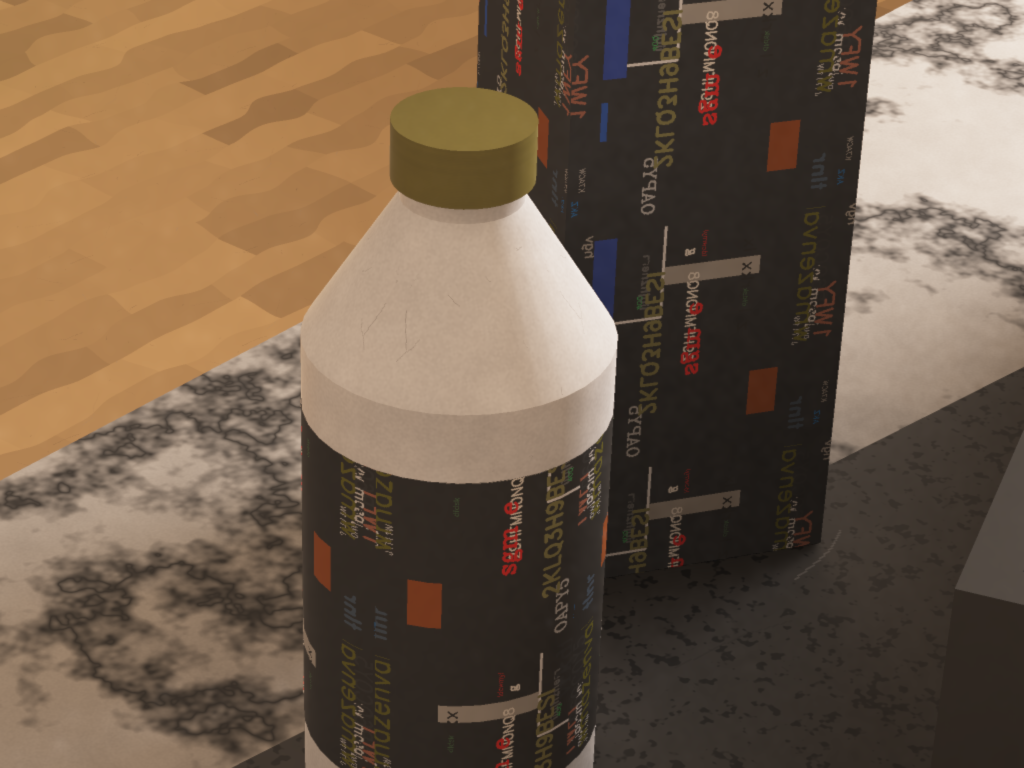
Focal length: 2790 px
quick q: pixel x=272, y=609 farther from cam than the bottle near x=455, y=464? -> yes
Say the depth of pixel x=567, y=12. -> approximately 0.63 metres
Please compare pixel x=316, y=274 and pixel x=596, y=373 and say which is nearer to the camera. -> pixel x=596, y=373
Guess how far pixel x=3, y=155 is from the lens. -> approximately 2.69 metres
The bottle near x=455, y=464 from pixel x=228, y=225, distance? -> approximately 2.04 metres
